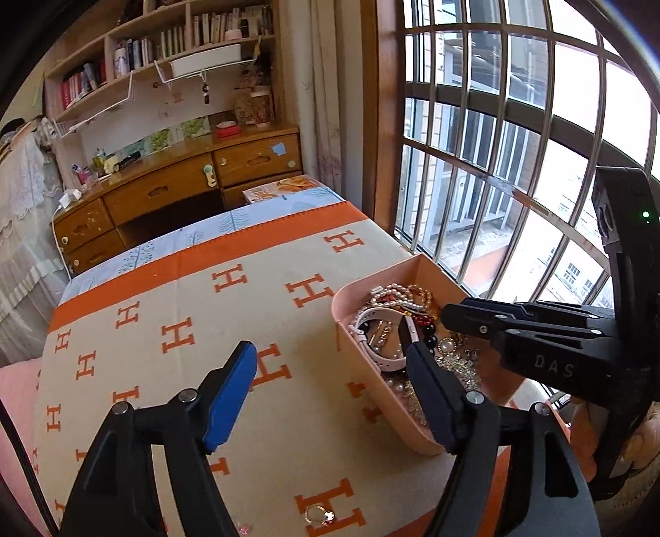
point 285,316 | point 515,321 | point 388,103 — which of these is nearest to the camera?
point 515,321

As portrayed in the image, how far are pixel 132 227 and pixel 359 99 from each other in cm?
104.0

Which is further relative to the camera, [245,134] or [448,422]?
[245,134]

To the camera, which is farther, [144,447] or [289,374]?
[289,374]

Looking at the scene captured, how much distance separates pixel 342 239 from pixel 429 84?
0.584 metres

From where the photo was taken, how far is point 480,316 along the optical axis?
13.6cm

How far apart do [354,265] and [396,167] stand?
632mm

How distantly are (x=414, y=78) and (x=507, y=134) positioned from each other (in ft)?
1.252

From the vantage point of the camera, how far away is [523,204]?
41.4cm

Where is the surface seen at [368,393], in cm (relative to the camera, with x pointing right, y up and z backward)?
(3.6, -10.2, -21.1)

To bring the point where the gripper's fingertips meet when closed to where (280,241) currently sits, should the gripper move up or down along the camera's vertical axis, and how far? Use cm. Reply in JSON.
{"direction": "up", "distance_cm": 9.4}

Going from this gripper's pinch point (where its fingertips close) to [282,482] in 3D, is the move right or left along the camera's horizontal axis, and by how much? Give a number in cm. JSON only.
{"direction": "left", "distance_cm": 3.6}

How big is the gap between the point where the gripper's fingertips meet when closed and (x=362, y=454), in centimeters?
11.7

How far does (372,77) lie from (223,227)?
0.631 m

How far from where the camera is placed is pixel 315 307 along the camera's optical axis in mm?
288

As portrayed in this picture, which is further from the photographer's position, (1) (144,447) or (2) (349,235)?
(2) (349,235)

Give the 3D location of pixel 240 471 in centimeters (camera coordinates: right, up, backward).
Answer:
(-7.3, -16.0, -15.8)

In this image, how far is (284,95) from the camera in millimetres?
867

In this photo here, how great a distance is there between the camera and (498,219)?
1.686 feet

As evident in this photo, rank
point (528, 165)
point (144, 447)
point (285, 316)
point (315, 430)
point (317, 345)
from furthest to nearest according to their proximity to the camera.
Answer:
point (528, 165), point (285, 316), point (317, 345), point (315, 430), point (144, 447)

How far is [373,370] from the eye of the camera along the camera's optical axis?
0.585 feet

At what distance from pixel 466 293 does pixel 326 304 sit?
6.07 inches

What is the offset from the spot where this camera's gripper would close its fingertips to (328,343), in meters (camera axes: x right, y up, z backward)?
(0.000, -0.030, -0.122)

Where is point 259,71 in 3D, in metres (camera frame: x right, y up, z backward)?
(-0.350, 1.061, -0.931)

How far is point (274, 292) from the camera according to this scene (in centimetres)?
30.8

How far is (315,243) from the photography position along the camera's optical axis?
378 mm

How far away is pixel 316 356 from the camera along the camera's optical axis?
0.795ft
